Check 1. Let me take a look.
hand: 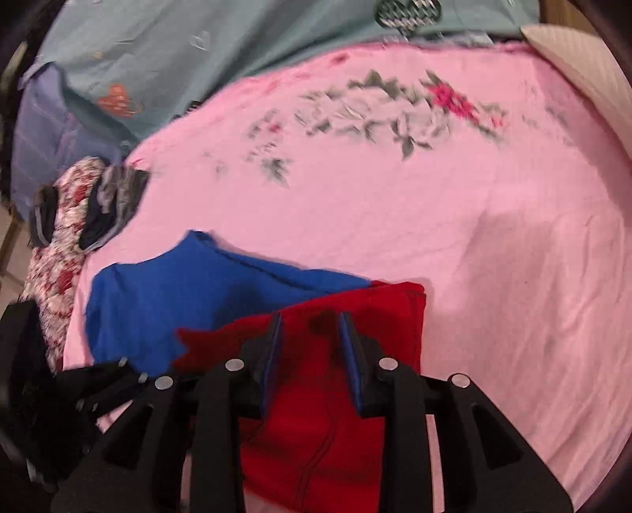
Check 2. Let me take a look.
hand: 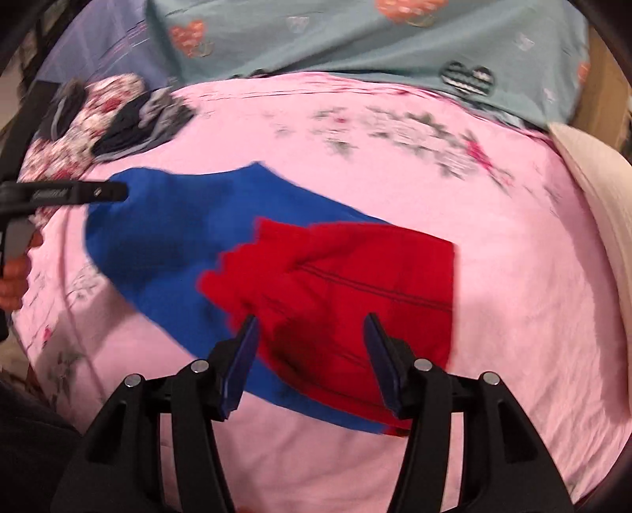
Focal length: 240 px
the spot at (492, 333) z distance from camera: 16.9 centimeters
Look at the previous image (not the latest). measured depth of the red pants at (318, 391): 13.3 centimeters
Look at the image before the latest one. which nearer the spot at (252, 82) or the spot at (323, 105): The spot at (323, 105)
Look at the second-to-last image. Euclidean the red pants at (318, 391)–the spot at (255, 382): 7.6 centimeters
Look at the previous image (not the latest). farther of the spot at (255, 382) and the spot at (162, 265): The spot at (162, 265)
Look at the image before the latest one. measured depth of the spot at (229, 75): 39.2 centimeters
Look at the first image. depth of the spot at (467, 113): 21.2 centimeters
